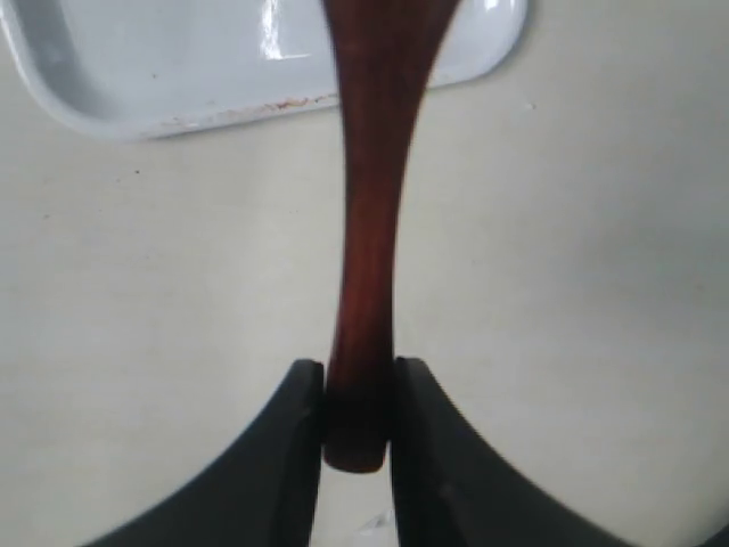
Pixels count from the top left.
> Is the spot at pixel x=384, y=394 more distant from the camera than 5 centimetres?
yes
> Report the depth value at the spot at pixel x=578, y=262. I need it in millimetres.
294
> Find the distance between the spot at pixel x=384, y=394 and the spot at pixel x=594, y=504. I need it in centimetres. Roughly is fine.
32
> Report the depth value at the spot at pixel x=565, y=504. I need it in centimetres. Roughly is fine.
36
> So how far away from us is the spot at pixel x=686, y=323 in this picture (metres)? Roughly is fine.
0.33
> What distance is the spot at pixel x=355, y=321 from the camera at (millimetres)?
99
